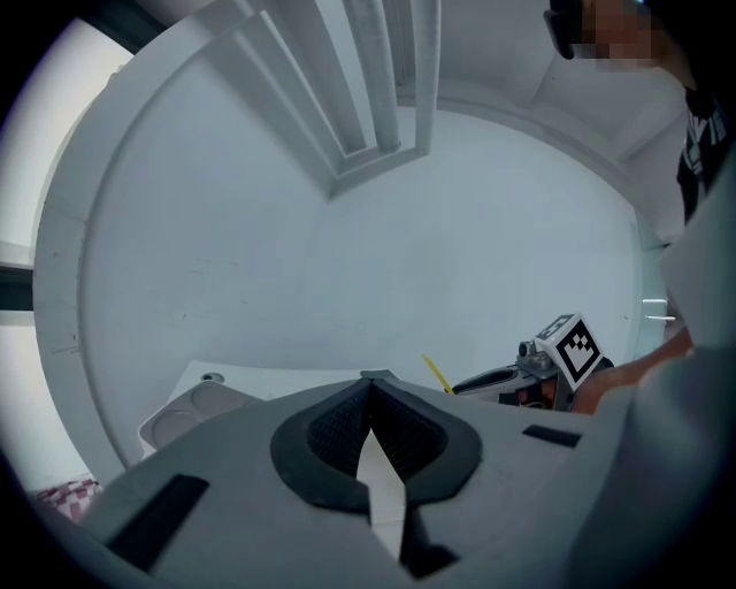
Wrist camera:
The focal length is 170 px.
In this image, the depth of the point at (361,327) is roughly 883 mm.
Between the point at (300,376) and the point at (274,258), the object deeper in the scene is the point at (274,258).
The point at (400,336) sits 837 mm from the camera.
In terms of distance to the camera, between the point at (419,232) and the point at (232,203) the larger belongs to the point at (419,232).
